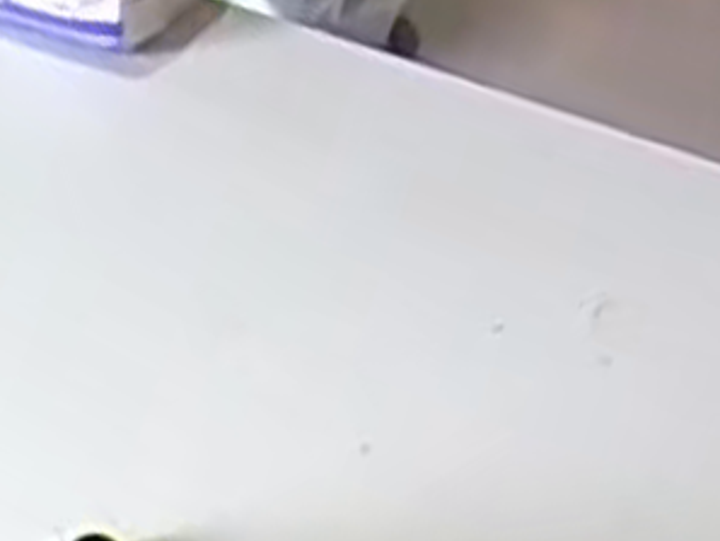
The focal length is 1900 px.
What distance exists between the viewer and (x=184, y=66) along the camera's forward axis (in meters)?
0.686

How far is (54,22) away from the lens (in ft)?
2.239

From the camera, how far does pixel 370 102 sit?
68.7 centimetres

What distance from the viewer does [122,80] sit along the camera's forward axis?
68.8 cm
